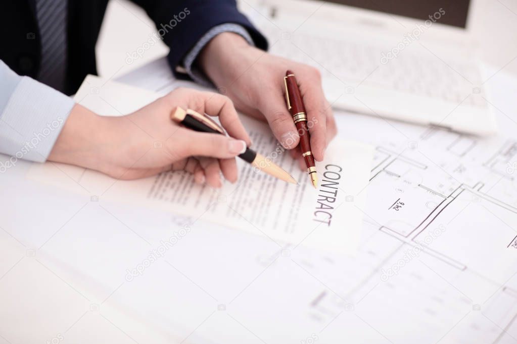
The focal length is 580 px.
Side to side, the width of the dark red pen located at (300, 123) is about 11 millimeters.
The z-distance from the camera to the dark red pen located at (300, 123) is 558 millimeters.
Going straight from the black and gold pen located at (215, 128) to the contract document located at (242, 197) covers 69 millimeters.
